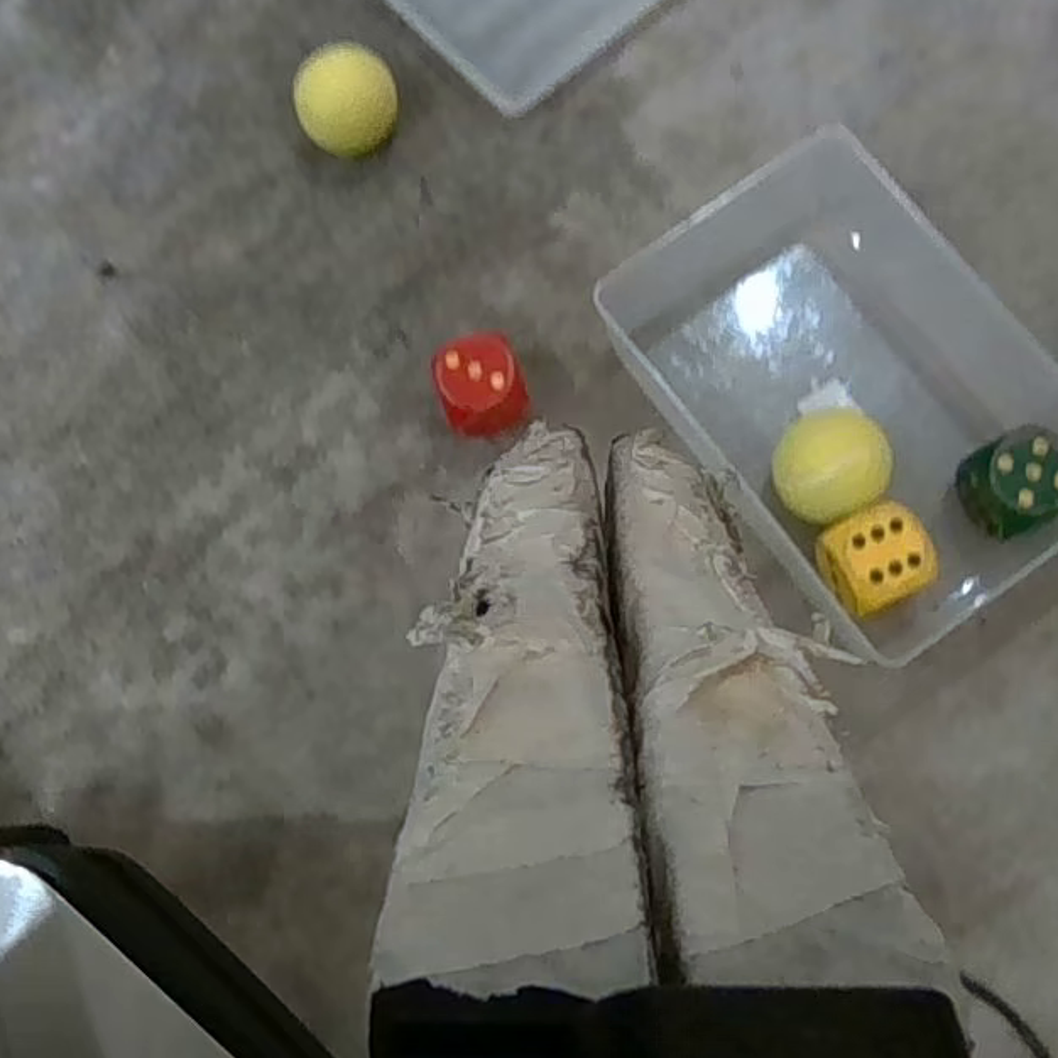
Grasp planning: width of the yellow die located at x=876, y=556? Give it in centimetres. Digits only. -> 5.9
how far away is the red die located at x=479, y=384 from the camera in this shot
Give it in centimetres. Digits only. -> 62.6
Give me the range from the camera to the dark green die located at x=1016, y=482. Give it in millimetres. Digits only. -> 585
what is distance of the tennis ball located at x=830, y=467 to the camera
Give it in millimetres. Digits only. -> 587
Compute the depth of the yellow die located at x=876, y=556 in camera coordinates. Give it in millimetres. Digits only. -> 580
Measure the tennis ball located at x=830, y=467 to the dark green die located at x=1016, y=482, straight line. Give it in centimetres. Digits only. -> 10.1
